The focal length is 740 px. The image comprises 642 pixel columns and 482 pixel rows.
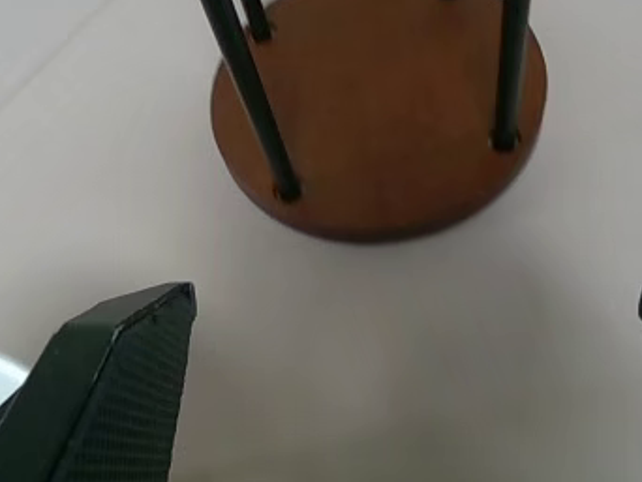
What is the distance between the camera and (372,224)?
21.5 centimetres

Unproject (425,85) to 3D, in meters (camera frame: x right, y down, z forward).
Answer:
(0.033, -0.049, 0.234)

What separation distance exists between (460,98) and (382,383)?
0.303 feet

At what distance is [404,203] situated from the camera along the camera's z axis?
8.50 inches

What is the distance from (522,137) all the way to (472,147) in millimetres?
15

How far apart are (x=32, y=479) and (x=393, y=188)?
0.551 feet

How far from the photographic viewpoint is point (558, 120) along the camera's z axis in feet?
0.747

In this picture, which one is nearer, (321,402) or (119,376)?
(119,376)

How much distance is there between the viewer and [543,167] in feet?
0.726

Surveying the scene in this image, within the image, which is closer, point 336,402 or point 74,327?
point 74,327

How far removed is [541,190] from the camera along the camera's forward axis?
0.218 metres

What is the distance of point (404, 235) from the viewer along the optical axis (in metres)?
0.217

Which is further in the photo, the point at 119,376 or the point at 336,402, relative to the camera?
the point at 336,402

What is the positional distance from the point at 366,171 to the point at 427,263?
0.034m

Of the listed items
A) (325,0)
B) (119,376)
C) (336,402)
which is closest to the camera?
(119,376)

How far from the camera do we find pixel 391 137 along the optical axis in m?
0.228

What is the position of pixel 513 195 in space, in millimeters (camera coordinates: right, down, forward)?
(57, -13, 219)

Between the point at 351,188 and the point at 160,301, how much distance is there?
13.4cm

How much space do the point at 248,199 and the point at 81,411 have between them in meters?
0.169

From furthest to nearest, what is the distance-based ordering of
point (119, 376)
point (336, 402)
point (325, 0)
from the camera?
point (325, 0)
point (336, 402)
point (119, 376)

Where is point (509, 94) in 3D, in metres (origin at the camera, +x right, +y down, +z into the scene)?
(0.050, -0.039, 0.198)

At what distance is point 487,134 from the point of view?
222 millimetres

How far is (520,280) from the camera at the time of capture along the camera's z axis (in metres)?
0.205
